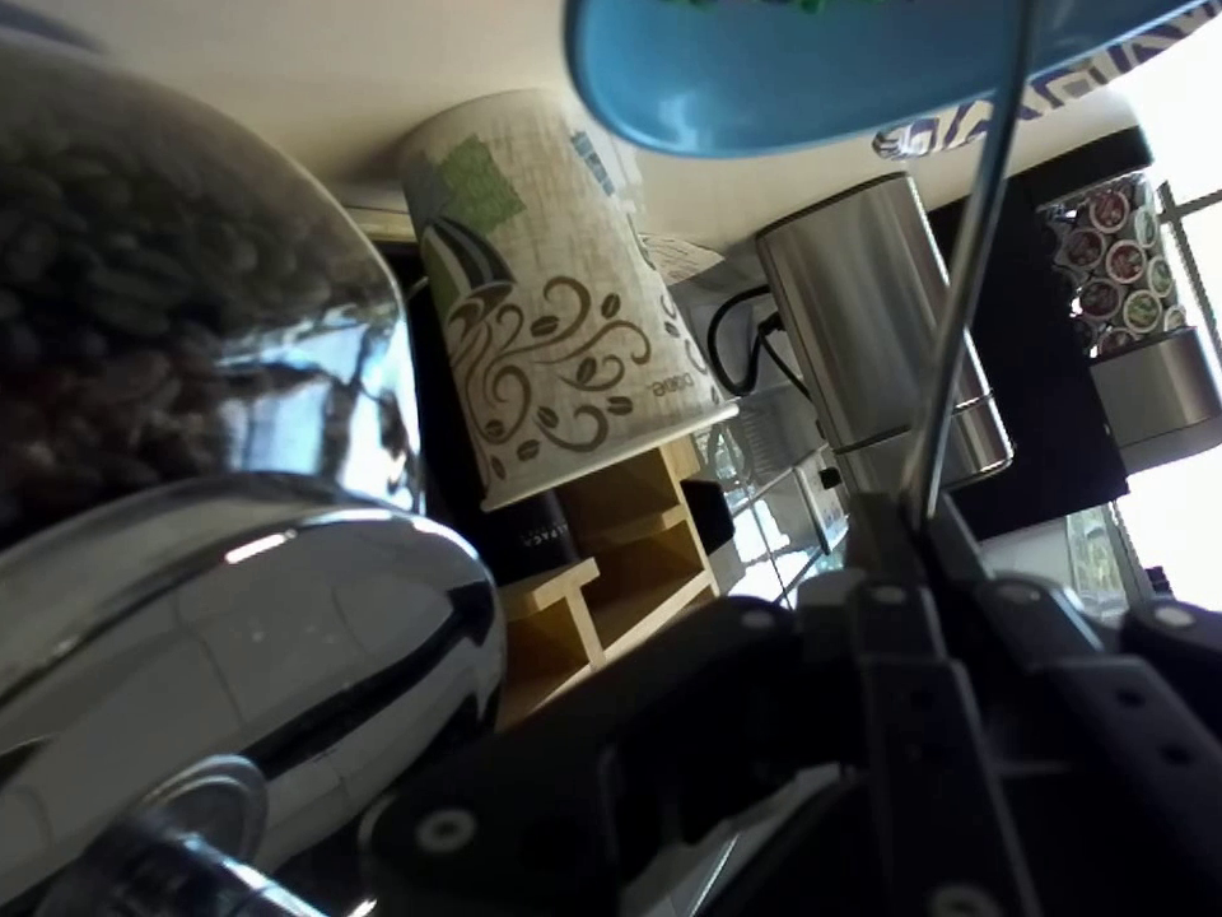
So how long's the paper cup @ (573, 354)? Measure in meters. approximately 0.113 m
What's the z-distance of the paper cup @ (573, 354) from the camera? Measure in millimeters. approximately 270 mm
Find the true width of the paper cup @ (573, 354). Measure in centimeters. approximately 6.6 cm
